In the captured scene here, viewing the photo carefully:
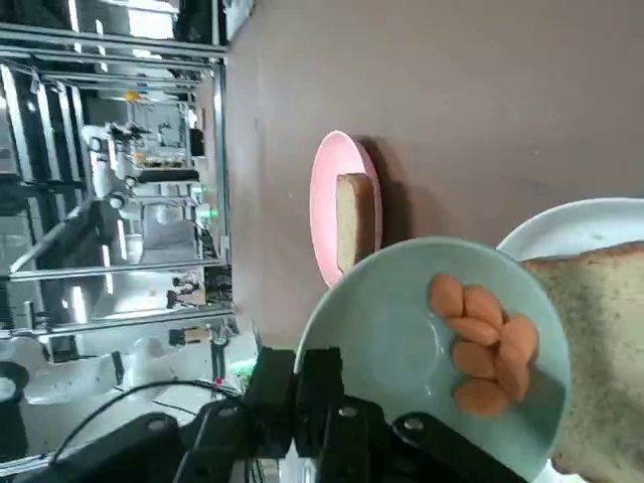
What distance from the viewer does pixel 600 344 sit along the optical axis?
0.178 m

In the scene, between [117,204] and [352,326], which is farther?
[117,204]

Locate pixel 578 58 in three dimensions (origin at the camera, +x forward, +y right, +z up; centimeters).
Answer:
(20.5, 13.5, 10.0)

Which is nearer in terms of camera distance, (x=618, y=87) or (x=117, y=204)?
(x=618, y=87)

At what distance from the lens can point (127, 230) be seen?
4119mm

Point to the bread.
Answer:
(594, 352)

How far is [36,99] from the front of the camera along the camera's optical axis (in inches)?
142.07

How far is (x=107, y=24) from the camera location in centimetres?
407.8

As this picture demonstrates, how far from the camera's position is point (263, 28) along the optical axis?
2.999 feet

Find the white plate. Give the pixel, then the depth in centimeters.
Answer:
[564,215], 20.1 centimeters

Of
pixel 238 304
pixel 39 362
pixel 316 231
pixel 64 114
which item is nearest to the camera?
pixel 316 231

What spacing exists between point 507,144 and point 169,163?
4.174 metres

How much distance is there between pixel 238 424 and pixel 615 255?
16.7 centimetres

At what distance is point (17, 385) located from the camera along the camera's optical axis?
37.81 inches

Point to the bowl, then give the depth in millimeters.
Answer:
[433,352], 184 millimeters

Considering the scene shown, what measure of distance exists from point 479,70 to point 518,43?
0.117 feet

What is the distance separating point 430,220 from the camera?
34.2 centimetres

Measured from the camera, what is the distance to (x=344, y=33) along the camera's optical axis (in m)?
0.486

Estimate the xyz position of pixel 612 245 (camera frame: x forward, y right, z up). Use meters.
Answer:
(0.188, 0.140, 0.000)

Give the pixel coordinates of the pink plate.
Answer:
(327, 206)

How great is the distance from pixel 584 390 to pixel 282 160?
0.715 m
